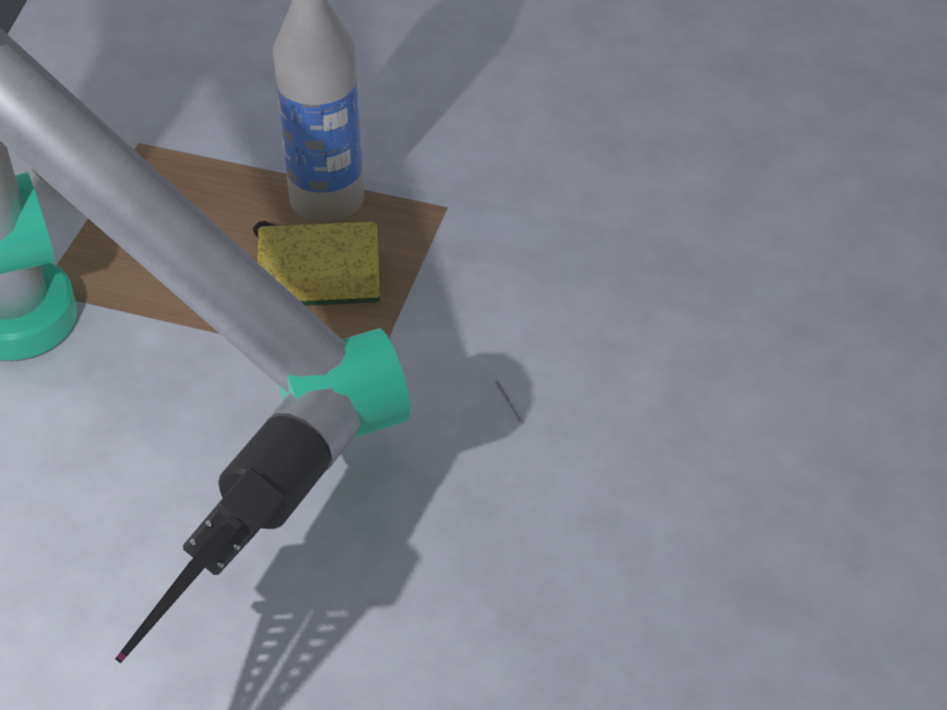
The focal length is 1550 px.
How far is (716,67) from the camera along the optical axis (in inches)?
67.80

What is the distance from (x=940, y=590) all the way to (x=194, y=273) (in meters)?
0.65

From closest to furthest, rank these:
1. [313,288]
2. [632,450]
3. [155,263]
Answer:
1. [155,263]
2. [632,450]
3. [313,288]

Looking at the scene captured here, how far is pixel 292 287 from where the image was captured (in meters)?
1.45

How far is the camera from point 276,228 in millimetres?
1489

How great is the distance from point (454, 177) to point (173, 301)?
1.054ft

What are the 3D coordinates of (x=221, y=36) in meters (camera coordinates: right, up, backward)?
(-0.286, 0.361, -1.755)

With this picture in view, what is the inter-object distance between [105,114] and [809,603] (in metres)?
0.91

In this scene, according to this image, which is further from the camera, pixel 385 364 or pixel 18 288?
pixel 18 288

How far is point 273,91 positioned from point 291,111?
24.7cm

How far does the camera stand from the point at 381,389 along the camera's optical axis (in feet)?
4.08

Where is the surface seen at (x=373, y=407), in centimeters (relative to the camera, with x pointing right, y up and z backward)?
(-8.1, -4.2, -124.5)

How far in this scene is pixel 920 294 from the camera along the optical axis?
149.2 centimetres

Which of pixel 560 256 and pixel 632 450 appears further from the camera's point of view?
pixel 560 256

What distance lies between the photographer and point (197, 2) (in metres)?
1.80

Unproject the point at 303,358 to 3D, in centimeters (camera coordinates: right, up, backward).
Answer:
(-13.4, -0.3, -122.7)

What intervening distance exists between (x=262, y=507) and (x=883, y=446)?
0.57 metres

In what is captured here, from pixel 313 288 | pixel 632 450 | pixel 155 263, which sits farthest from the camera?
pixel 313 288

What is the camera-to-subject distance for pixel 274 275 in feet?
4.75

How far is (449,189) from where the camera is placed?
1.59m

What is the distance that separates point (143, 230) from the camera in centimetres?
117.0

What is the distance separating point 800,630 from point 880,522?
13.4cm

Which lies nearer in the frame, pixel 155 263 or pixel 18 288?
pixel 155 263
